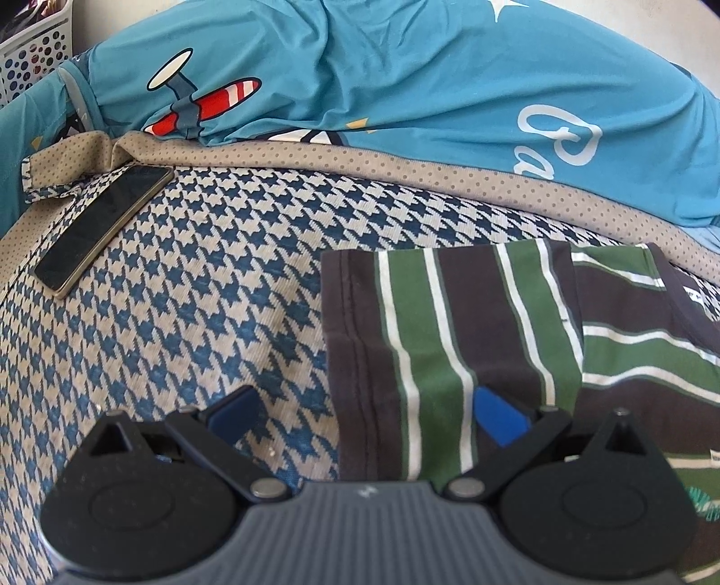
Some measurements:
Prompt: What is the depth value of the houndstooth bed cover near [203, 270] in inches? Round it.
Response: 8 inches

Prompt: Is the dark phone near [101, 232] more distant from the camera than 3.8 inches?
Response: Yes

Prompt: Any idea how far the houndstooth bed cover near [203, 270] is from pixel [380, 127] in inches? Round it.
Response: 7 inches

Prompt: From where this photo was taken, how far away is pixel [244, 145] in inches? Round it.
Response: 10 inches

